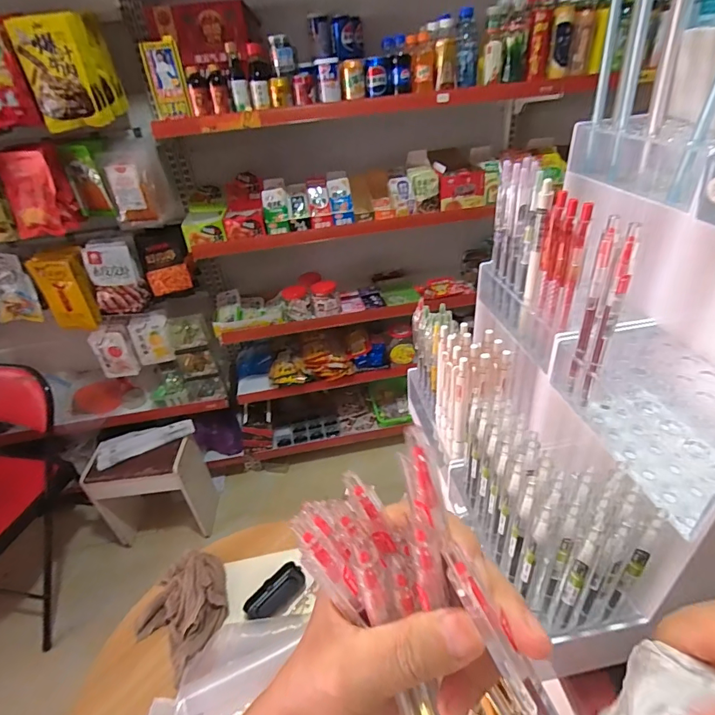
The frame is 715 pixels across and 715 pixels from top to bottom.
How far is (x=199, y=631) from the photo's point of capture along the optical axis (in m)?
0.698

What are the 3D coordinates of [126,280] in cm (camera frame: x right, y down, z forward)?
(-73.9, -24.7, 137.5)

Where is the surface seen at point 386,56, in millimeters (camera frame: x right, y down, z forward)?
(82, -835, 1194)

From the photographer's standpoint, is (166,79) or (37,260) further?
(37,260)

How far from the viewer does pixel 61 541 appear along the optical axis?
1565 millimetres

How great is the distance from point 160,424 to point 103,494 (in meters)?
0.310

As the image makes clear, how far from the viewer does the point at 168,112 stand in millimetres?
1181

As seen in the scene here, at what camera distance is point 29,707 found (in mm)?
1215

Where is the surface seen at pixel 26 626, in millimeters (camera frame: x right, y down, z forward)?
(-1045, 849, 1358)

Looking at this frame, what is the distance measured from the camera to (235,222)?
1.315 metres

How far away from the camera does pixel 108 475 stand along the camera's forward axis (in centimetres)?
132.0

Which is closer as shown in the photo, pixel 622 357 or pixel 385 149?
pixel 622 357

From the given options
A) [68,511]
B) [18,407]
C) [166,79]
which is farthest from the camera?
[68,511]

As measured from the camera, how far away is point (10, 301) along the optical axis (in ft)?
4.564

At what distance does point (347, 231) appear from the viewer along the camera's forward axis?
1.395 metres

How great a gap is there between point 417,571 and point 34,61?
4.771 feet

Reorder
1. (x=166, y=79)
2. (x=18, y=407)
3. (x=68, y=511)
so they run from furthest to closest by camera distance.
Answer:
(x=68, y=511)
(x=18, y=407)
(x=166, y=79)

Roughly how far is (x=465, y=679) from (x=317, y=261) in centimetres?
166.2

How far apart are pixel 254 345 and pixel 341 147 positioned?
32.31 inches

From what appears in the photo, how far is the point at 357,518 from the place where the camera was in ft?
0.577

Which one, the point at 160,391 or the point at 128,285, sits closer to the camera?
the point at 128,285

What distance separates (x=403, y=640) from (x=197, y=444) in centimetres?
164.4

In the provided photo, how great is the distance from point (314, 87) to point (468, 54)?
441mm
